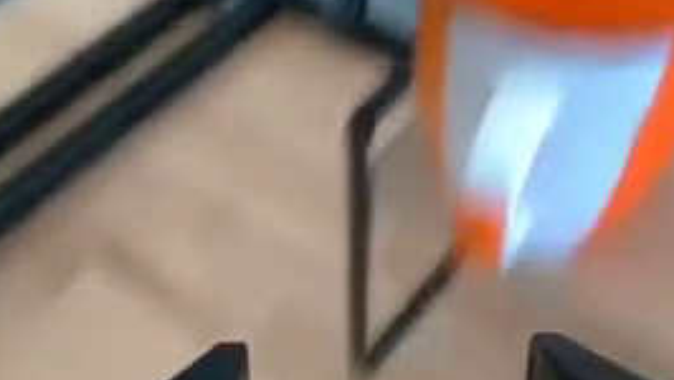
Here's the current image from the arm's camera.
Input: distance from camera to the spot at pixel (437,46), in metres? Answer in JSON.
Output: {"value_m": 0.234}
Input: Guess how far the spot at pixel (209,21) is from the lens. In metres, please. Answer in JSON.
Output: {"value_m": 0.595}
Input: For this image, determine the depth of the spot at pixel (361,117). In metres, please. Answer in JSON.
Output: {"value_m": 0.290}
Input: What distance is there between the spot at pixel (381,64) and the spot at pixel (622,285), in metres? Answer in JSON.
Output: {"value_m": 0.331}
